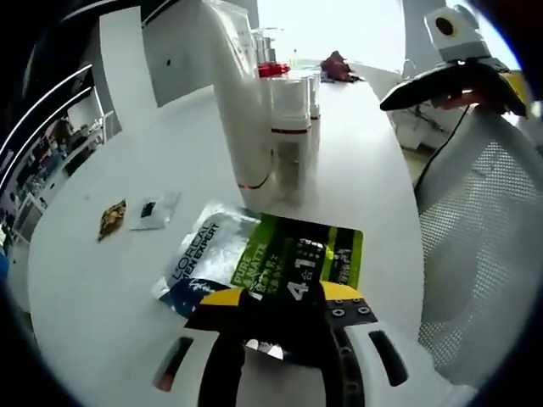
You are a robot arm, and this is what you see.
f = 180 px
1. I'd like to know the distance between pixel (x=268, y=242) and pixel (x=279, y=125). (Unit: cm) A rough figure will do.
approximately 9 cm
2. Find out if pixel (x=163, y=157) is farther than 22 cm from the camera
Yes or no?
yes
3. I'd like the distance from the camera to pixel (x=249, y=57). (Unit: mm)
approximately 96 mm
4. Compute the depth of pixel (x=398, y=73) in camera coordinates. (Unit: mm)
approximately 1284 mm
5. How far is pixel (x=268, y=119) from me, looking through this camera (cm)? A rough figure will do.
approximately 12 cm
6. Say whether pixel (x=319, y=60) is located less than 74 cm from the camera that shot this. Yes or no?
no
